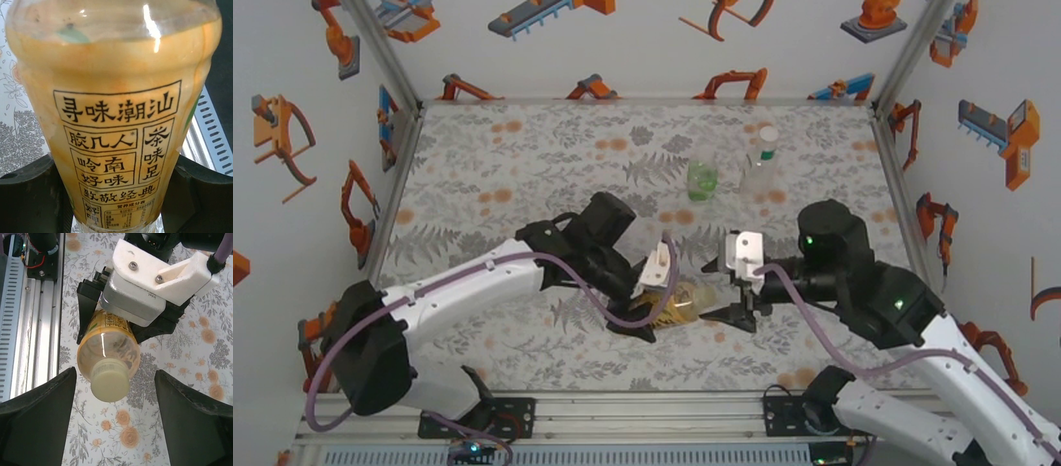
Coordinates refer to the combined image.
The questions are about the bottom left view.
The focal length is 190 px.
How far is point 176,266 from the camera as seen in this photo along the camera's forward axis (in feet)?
0.398

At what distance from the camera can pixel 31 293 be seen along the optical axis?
0.451 metres

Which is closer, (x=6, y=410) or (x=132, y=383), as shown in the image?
(x=6, y=410)

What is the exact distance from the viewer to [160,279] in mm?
128

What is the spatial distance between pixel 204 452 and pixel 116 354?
0.102m

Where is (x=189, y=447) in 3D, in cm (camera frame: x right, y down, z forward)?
(3.1, 4.2, 8.1)

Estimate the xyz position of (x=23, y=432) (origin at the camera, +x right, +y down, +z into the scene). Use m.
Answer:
(-0.032, 0.029, 0.065)

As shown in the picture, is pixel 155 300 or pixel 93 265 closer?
pixel 155 300

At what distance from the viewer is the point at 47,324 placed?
1.433 feet

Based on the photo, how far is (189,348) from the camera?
1.587ft

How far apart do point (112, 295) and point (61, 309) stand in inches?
14.28

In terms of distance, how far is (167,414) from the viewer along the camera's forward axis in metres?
0.115

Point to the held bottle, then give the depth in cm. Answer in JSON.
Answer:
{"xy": [108, 349], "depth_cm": 16.0}

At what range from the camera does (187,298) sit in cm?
12.4

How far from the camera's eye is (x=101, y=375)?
0.453 ft

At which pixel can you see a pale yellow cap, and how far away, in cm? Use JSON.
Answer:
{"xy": [110, 381], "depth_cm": 14.0}

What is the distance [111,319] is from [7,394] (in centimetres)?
30.7

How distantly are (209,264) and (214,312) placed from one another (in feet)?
1.585
